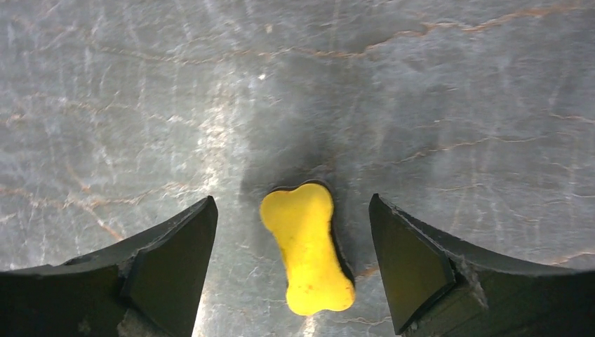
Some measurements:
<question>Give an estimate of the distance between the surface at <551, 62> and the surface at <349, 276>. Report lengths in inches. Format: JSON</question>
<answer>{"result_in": 5.6}</answer>
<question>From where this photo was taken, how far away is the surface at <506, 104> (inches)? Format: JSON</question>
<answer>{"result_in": 5.7}</answer>
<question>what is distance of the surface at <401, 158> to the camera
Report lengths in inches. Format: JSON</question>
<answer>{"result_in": 6.2}</answer>
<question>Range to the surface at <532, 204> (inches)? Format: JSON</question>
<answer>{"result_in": 6.0}</answer>
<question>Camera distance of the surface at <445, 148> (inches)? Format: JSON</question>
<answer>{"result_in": 6.0}</answer>
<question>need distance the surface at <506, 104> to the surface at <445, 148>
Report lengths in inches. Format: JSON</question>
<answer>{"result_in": 1.3}</answer>
